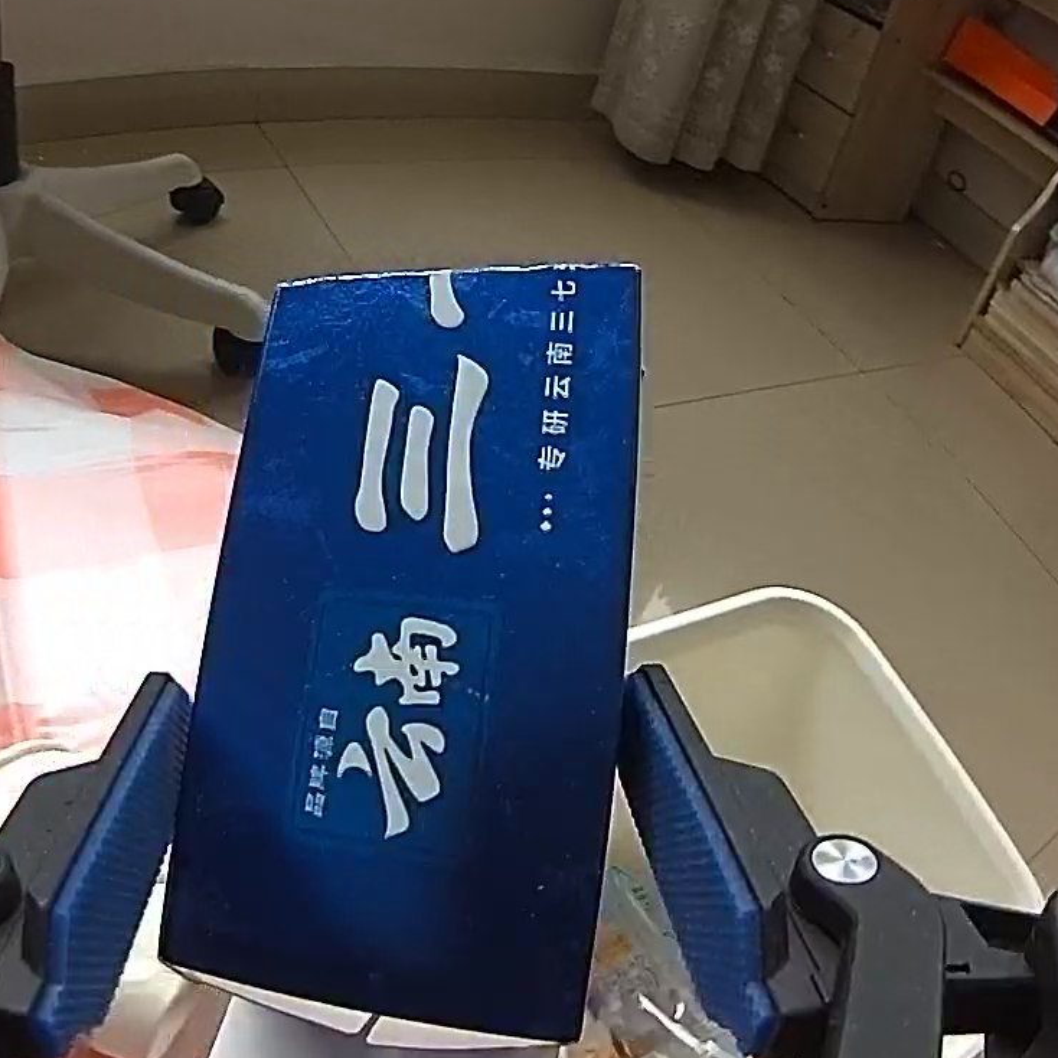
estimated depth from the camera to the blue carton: 10.9 centimetres
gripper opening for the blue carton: 5.5 centimetres
